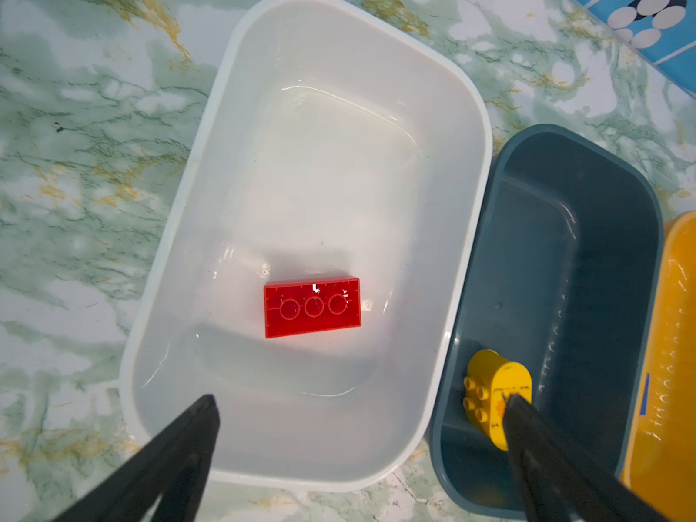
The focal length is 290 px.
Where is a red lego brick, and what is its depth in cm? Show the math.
Location: (316, 305)
Opposite edges: (265, 311), (360, 302)
Apparent size = √((360 - 265)² + (311 - 302)²) = 95 px
Real size ≈ 6.4 cm
Distance from the camera = focal length · real size / apparent size = 290 · 6.4 / 95 = 19.5 cm
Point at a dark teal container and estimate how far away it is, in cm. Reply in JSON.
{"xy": [560, 287], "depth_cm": 28.0}
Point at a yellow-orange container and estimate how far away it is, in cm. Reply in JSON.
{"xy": [690, 461], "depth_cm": 28.8}
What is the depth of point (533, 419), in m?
0.08
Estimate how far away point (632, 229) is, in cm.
24.4
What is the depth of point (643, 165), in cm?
32.0
